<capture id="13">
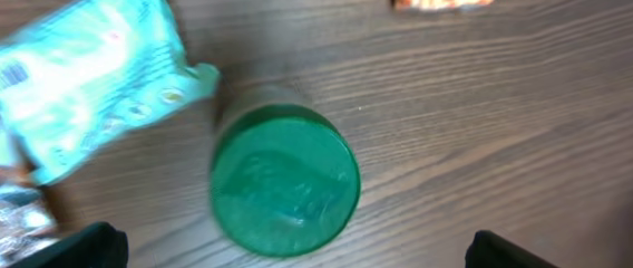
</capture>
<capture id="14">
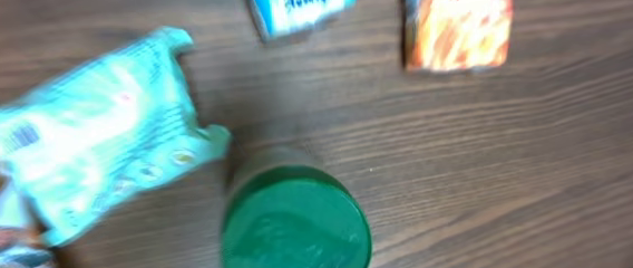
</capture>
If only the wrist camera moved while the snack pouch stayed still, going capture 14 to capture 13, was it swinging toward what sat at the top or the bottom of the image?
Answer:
the bottom
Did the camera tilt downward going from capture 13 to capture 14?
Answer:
no
